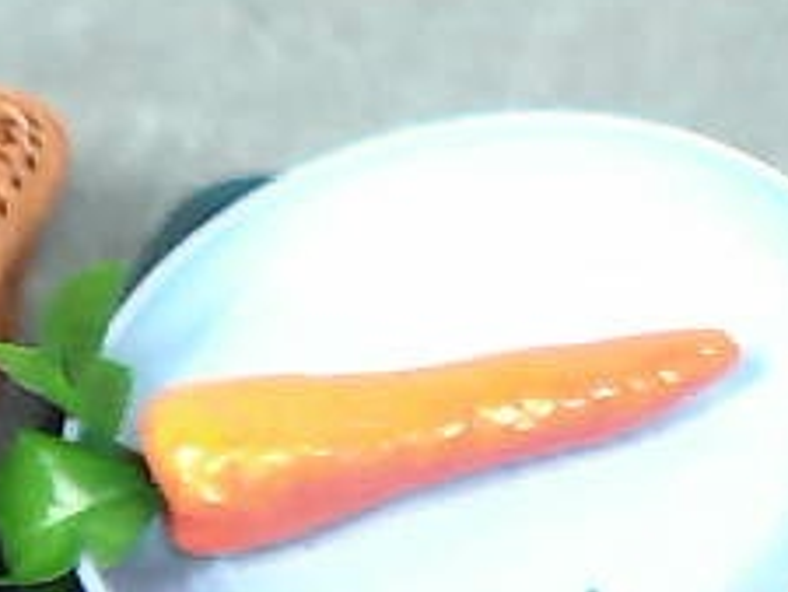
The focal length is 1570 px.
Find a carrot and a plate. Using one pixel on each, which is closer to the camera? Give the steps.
Carrot: pixel (260, 460), depth: about 34.6 cm
Plate: pixel (471, 232), depth: about 43.0 cm
Compare the depths: 34.6 < 43.0
Closer: carrot
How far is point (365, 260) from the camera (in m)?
0.426
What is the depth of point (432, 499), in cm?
37.5
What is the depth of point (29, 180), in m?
0.393
